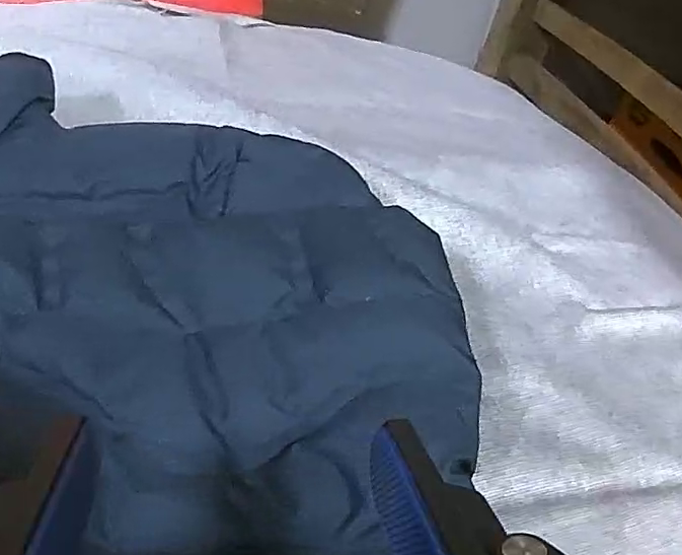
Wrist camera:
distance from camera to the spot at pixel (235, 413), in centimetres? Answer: 19
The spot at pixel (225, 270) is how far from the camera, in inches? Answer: 9
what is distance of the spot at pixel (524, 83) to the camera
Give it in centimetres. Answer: 95
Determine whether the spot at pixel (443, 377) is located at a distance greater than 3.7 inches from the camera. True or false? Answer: true
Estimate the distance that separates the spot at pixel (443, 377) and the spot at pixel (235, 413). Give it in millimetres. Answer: 70
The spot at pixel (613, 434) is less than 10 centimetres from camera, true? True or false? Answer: false
